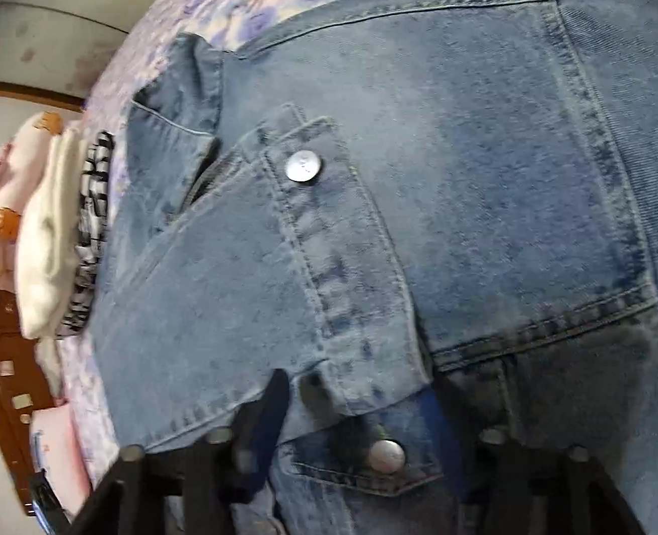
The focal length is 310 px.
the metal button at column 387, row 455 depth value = 0.11 m.
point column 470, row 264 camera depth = 0.10 m.
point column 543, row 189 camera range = 0.08 m.
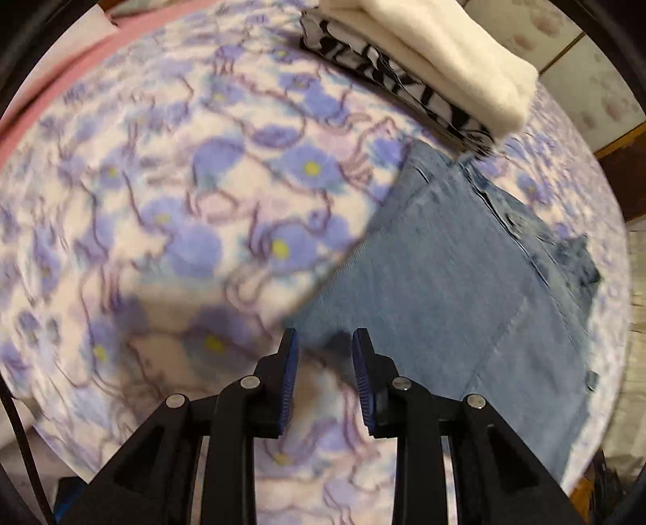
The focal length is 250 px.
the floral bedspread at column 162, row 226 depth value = 0.14 m.
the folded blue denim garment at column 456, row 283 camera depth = 0.17 m.
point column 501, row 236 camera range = 0.19 m.
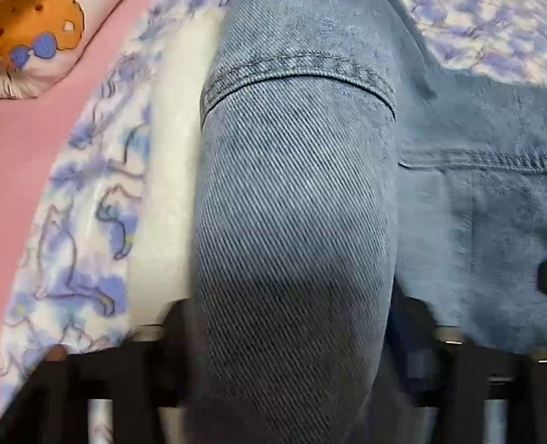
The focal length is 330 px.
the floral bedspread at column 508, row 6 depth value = 0.42 m.
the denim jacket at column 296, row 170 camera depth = 0.08 m.
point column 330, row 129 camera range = 0.08 m.
